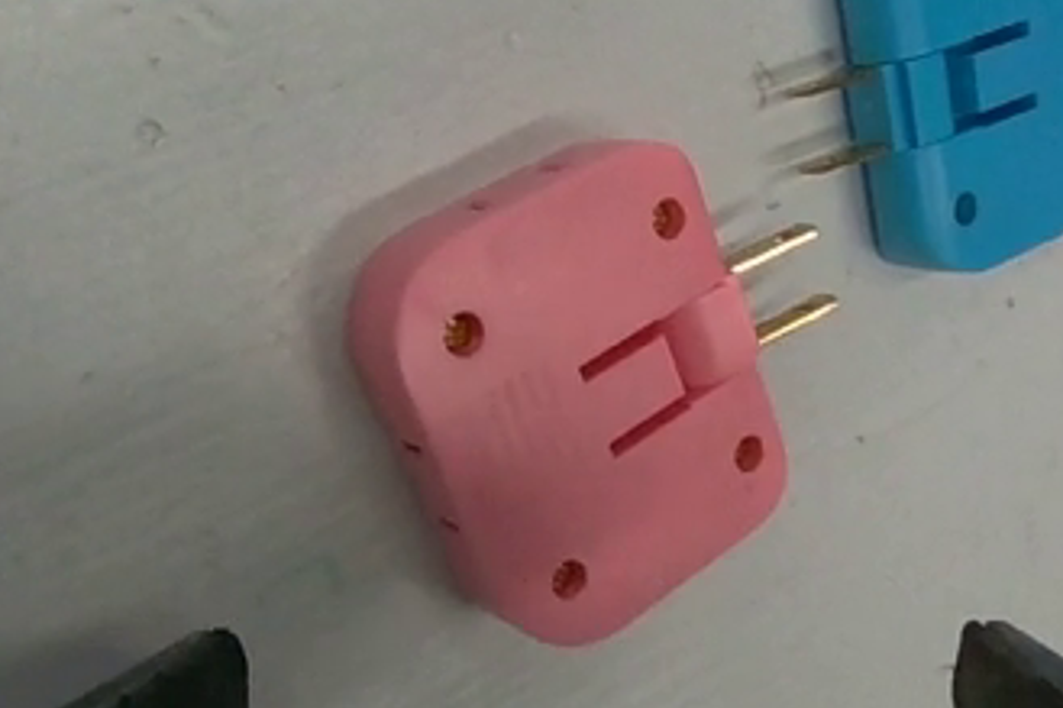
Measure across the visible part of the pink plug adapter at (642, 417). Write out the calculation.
True size ≈ 6.5 cm
Endpoints: (521, 173), (713, 558)
Size in pixels = √((713 − 521)² + (558 − 173)²) = 430 px
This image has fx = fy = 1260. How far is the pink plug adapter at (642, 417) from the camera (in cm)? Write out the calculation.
Distance = focal length × true size ÷ size in pixels = 1260 × 6.5 ÷ 430 = 19.0 cm
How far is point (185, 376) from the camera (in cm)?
15.9
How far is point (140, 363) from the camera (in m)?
0.155
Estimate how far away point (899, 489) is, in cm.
24.1
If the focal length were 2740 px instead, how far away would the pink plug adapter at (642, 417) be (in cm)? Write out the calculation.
Distance = focal length × true size ÷ size in pixels = 2740 × 6.5 ÷ 430 = 41.4 cm
